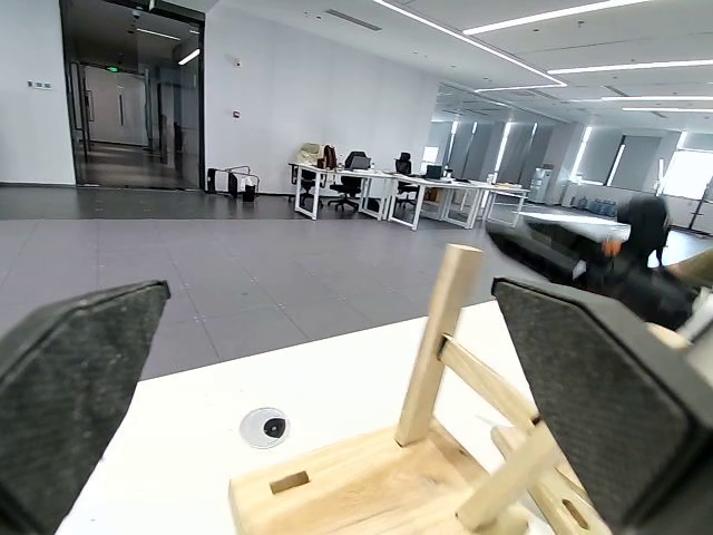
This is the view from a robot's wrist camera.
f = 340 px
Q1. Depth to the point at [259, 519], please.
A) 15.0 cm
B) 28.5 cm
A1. B

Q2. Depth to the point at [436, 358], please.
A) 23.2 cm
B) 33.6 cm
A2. B

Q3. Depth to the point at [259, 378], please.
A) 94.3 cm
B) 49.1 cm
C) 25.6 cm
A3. B

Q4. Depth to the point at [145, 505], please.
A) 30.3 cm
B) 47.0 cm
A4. A

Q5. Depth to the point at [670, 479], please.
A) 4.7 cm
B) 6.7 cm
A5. A

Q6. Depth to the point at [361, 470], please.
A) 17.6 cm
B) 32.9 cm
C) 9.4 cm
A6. B

